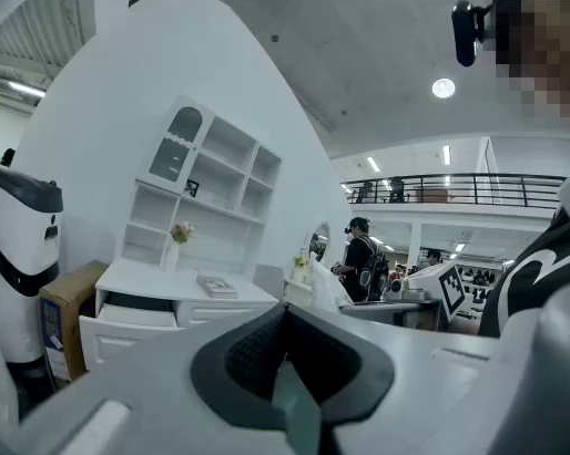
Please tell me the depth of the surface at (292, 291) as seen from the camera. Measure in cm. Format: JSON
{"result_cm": 185.6}

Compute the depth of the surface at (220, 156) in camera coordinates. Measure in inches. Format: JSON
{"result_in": 52.7}

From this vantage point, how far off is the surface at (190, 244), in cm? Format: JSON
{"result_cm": 125.3}

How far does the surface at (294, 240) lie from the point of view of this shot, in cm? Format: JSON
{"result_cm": 203.1}

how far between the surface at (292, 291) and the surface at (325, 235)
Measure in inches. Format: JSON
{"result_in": 41.2}

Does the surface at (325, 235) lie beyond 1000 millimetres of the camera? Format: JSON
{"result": true}

